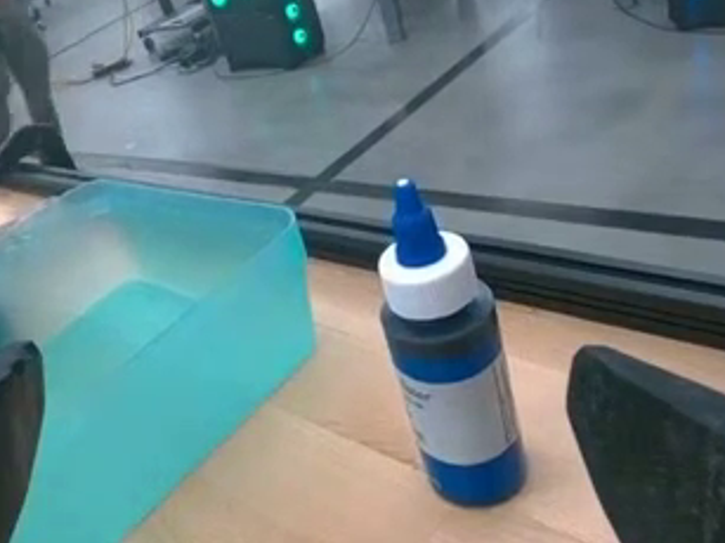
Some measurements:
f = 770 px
> From the pointed nozzle seen at (x=419, y=232), how far is the surface at (x=90, y=291)? (Unit: millimeters) Leave out the unit.
292
> What's the depth of the surface at (x=400, y=428) in this frame? (Unit: millimeters) Leave out the unit.
310
> If you measured from the camera, how much farther would the surface at (x=282, y=3) be than the pointed nozzle seen at (x=419, y=232)? (Unit: millimeters) Leave out the unit.
3036
> How far does the surface at (x=459, y=197) lie from the point of view of this shot? (Unit: millimeters) Leave out the unit.
2182
> distance the surface at (x=390, y=338) and the surface at (x=461, y=435)
(Unit: millimeters) Leave out the unit.
41
> Which is the closer of the two, the surface at (x=90, y=291) or the surface at (x=461, y=435)?
surface at (x=461, y=435)
> What depth does the camera see the surface at (x=114, y=437) at? (Unit: millimeters) Leave out the unit.
277
> what is distance of the surface at (x=390, y=338) to the camera
(Unit: millimeters) Leave out the unit.
247
